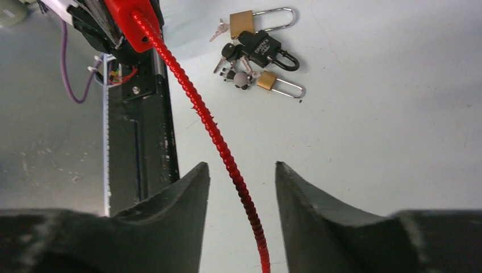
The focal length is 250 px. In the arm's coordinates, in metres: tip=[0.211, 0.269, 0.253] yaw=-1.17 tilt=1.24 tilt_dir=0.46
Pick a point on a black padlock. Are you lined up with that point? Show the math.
Black padlock: at (261, 49)
Going straight down, the gripper lands at: (272, 202)
Offset right in the image ≈ -0.005 m
Offset up in the image ≈ 0.254 m
Image right, in the arm's axes = (cos(yaw), sin(yaw)) = (cos(-1.17), sin(-1.17)) = (0.390, -0.921)
Image up, in the arm's axes = (-sin(yaw), cos(yaw)) = (0.921, 0.390)
Move = offset right · image right + offset up · image up = -0.005 · (0.390, -0.921) + 0.254 · (0.921, 0.390) = (0.232, 0.104) m
Target = tip + move = (0.211, 0.269) + (0.232, 0.104) = (0.443, 0.373) m
Distance to move = √(0.232² + 0.104²) = 0.254 m
Lined up (within 0.02 m)? 0.254 ≥ 0.02, so no
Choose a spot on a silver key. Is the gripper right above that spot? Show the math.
Silver key: at (223, 27)
Going straight down, the gripper lands at: (272, 202)
Offset right in the image ≈ -0.080 m
Offset up in the image ≈ 0.336 m
Image right, in the arm's axes = (cos(yaw), sin(yaw)) = (cos(-1.17), sin(-1.17)) = (0.390, -0.921)
Image up, in the arm's axes = (-sin(yaw), cos(yaw)) = (0.921, 0.390)
Move = offset right · image right + offset up · image up = -0.080 · (0.390, -0.921) + 0.336 · (0.921, 0.390) = (0.278, 0.205) m
Target = tip + move = (0.211, 0.269) + (0.278, 0.205) = (0.489, 0.474) m
Distance to move = √(0.278² + 0.205²) = 0.345 m
Lined up (within 0.02 m)? 0.345 ≥ 0.02, so no
